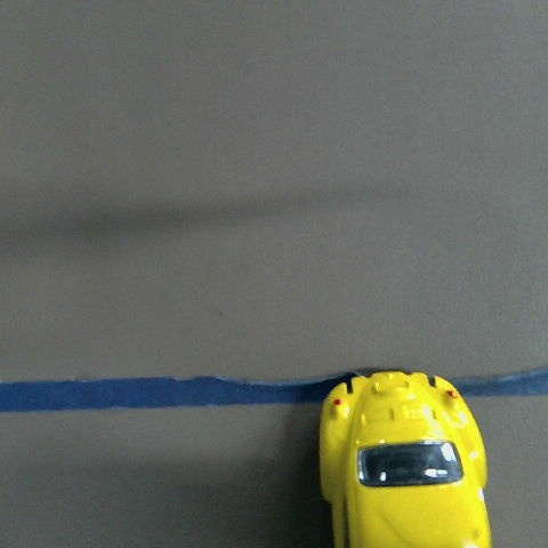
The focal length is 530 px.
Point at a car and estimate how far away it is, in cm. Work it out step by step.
Location: (402, 448)
Opposite edges: (320, 459), (485, 459)
Span in pixels = 485 − 320 = 165 px
Physical span ≈ 4.5 cm
Depth = focal length × physical span / span in pixels = 530 × 4.5 / 165 = 14.5 cm
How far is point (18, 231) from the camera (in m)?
0.185
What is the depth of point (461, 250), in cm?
17.3
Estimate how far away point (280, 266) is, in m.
0.177
